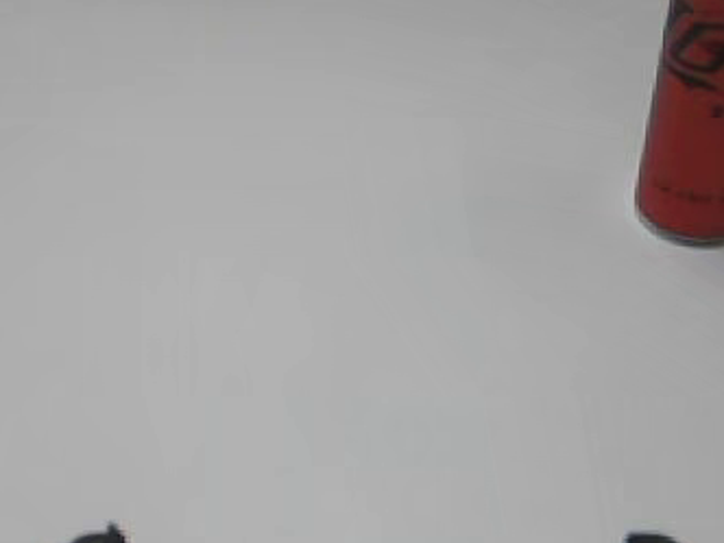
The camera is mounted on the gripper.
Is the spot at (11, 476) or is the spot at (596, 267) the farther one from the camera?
the spot at (596, 267)

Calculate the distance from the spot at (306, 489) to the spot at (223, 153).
219 millimetres

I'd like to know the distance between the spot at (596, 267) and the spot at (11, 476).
267 millimetres

